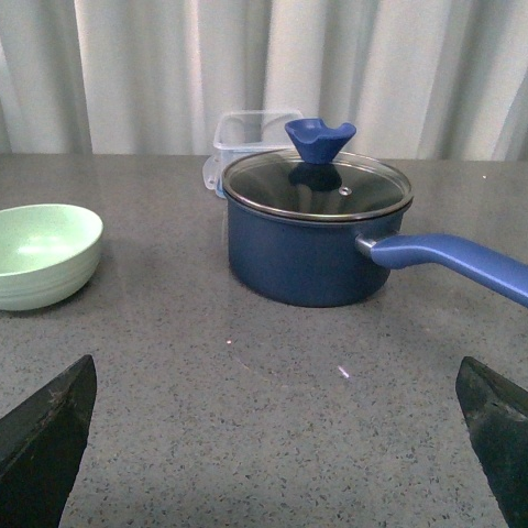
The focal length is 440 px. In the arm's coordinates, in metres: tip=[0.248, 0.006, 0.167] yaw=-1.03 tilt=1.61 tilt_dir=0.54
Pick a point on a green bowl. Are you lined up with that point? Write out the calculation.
Green bowl: at (25, 257)
Where the gripper would land if lowered straight down: below the picture
Gap right in the picture ≈ -0.219 m
Gap up in the picture ≈ 0.313 m
Picture right, in the arm's axes = (cos(yaw), sin(yaw)) = (cos(-1.03), sin(-1.03)) = (0.515, -0.857)
Picture up, in the arm's axes = (-sin(yaw), cos(yaw)) = (0.857, 0.515)
Move = gap right × picture right + gap up × picture up = -0.219 × (0.515, -0.857) + 0.313 × (0.857, 0.515) = (0.155, 0.349) m
Target = tip + move = (0.248, 0.006) + (0.155, 0.349) = (0.403, 0.355) m
Distance to move = √(0.155² + 0.349²) = 0.382 m
Lined up (within 0.02 m)? 0.382 ≥ 0.02, so no
